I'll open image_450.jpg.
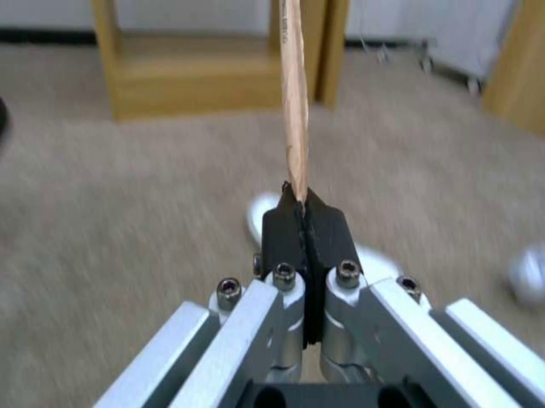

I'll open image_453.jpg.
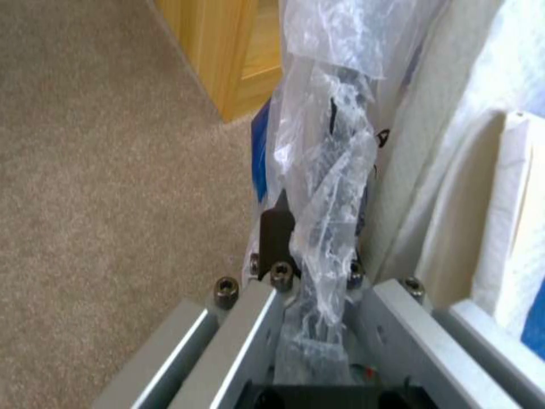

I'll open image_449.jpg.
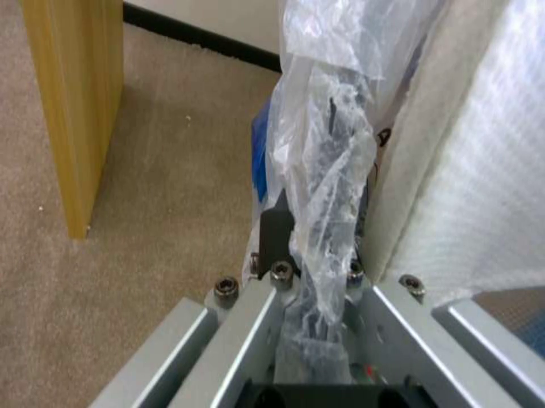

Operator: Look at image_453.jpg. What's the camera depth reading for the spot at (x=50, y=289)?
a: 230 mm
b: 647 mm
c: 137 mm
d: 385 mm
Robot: d
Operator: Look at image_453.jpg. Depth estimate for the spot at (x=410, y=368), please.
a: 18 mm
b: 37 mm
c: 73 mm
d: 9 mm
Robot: c
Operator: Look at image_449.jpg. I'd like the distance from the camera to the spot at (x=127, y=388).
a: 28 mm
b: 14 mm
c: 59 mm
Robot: c
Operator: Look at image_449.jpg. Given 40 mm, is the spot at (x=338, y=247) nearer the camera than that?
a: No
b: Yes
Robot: a
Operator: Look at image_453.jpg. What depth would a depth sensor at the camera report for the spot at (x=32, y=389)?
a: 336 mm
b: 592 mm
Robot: a
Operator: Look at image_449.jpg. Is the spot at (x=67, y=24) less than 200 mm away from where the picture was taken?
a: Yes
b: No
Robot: b
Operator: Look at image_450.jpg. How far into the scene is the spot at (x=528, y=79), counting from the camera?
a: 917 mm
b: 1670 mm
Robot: a
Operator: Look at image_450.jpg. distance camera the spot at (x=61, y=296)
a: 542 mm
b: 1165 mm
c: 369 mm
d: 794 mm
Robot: c
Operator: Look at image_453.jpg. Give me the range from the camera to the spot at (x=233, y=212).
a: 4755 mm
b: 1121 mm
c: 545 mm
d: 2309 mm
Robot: c
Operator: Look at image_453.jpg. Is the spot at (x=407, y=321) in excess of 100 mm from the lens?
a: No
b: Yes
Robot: a
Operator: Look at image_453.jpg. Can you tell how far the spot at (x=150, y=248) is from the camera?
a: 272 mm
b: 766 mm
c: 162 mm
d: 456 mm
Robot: d
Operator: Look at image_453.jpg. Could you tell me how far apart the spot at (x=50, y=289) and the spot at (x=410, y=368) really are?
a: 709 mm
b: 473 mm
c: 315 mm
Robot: b
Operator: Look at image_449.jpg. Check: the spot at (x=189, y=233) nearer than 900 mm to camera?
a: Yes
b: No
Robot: a
